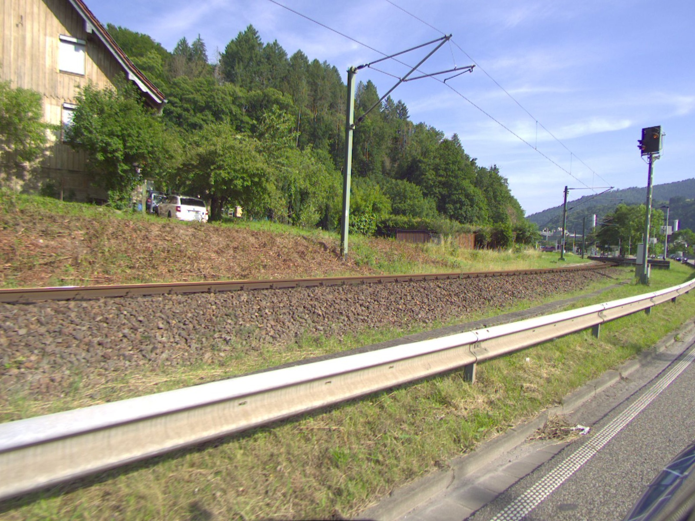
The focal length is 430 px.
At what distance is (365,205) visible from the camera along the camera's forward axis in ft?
83.3

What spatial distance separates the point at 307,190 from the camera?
1077 inches

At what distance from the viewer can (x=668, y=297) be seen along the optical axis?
10.7 meters

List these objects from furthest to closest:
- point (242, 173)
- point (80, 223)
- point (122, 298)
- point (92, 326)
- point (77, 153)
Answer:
1. point (242, 173)
2. point (77, 153)
3. point (80, 223)
4. point (122, 298)
5. point (92, 326)

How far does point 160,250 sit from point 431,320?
790 centimetres

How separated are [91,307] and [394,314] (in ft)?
16.0

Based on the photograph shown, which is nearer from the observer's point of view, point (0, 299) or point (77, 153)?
point (0, 299)

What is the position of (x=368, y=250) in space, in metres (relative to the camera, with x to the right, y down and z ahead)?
(0.89, -0.41, 18.87)

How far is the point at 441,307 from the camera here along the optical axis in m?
9.13

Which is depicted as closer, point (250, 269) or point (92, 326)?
point (92, 326)

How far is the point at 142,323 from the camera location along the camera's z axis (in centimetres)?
503

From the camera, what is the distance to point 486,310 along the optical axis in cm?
967

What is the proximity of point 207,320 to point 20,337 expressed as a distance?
2012mm

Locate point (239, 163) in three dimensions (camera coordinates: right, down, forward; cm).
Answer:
(-509, -440, 2016)

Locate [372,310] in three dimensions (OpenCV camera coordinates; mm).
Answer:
(434, 851, 7637)

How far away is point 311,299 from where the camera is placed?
23.5 ft

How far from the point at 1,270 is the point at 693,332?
48.5ft

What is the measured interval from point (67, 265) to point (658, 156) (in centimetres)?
2113

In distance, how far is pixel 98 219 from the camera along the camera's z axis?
458 inches

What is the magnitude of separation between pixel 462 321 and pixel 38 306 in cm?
681

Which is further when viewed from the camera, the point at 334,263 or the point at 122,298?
the point at 334,263

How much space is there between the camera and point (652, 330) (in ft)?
27.4

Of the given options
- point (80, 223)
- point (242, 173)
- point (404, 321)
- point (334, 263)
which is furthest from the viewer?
point (242, 173)
